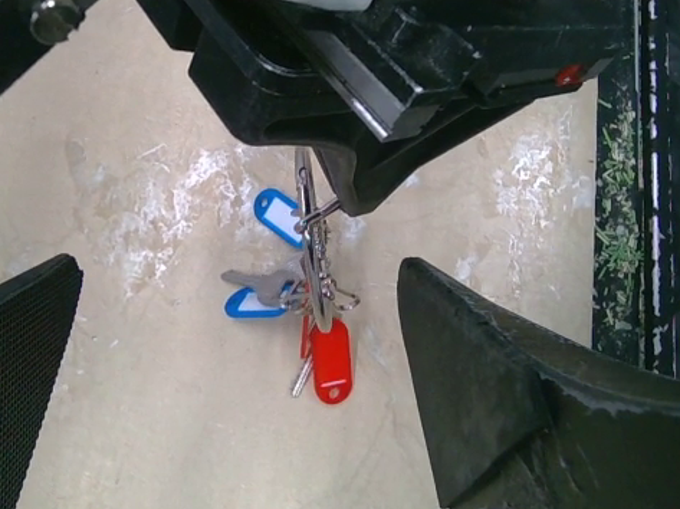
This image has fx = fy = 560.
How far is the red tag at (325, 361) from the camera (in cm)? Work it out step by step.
Actual span ≈ 2.2 cm
Endpoints: (312, 363), (351, 360)
Apparent span = √((351 - 312)² + (363 - 360)²) = 39 px
Distance = focal length · actual span / apparent span = 560 · 2.2 / 39 = 31.6 cm
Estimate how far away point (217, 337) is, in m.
0.331
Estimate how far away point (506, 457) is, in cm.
8.4
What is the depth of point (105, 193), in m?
0.367
